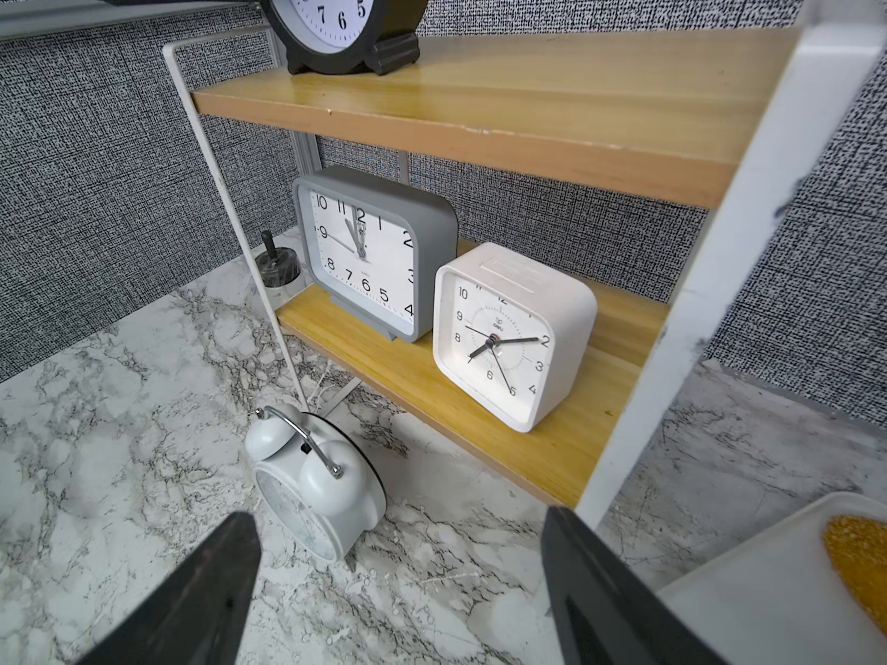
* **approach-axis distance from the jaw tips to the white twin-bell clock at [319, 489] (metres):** 0.126
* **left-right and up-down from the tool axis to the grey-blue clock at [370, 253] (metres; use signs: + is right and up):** (-0.026, +0.001)
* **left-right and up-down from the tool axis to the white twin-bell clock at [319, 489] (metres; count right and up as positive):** (-0.059, -0.131)
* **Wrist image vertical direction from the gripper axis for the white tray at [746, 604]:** down
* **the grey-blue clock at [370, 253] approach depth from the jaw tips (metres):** 0.227
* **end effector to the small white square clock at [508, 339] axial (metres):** 0.129
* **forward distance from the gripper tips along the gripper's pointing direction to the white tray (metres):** 0.108
